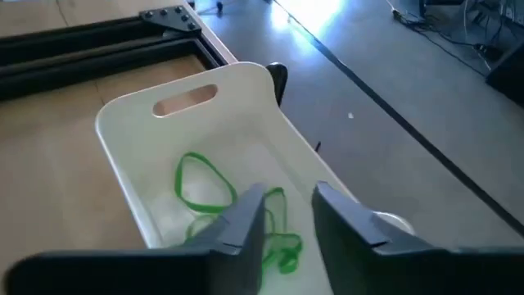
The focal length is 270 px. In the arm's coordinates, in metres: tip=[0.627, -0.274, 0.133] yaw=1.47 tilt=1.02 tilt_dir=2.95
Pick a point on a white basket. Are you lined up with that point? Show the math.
White basket: pixel (235, 128)
Going straight down, the gripper lands at: (255, 267)
Offset right in the image ≈ -0.026 m
Offset up in the image ≈ 0.127 m
Image right, in the arm's axes = (cos(yaw), sin(yaw)) = (cos(1.47), sin(1.47)) = (0.101, 0.995)
Image up, in the arm's axes = (-sin(yaw), cos(yaw)) = (-0.995, 0.101)
Move = offset right * image right + offset up * image up = -0.026 * (0.101, 0.995) + 0.127 * (-0.995, 0.101) = (-0.129, -0.013) m
Goal = tip + move = (0.627, -0.274) + (-0.129, -0.013) = (0.498, -0.287) m
Length of the move = sqrt((-0.129)^2 + (-0.013)^2) = 0.130 m
Lined up (within 0.02 m)? 0.130 >= 0.02, so no
